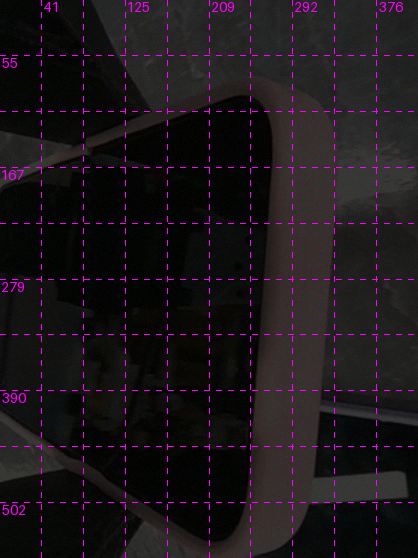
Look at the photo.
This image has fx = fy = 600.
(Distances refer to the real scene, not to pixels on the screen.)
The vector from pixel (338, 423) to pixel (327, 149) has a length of 0.176 m.
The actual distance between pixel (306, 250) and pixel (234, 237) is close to 0.012 m.
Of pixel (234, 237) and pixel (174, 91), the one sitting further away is pixel (174, 91).
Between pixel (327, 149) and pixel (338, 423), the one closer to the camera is pixel (327, 149).
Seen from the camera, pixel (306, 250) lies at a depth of 0.087 m.
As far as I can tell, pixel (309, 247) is 0.087 m from the camera.
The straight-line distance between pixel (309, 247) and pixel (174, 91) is 0.212 m.
